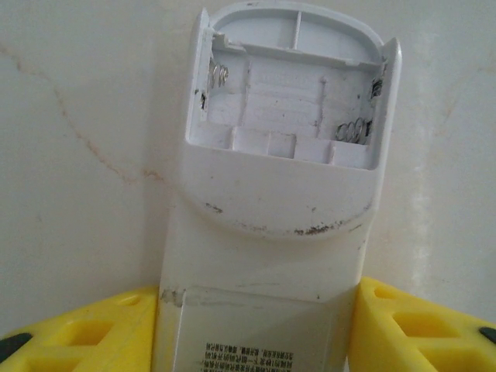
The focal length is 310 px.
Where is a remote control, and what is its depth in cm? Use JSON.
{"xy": [263, 232], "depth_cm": 7.7}
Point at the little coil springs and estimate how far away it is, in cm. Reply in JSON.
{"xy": [353, 132], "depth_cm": 8.5}
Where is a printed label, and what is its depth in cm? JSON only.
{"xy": [248, 356], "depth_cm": 8.1}
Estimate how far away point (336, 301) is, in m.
0.081
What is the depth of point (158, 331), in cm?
7.8
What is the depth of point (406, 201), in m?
0.099
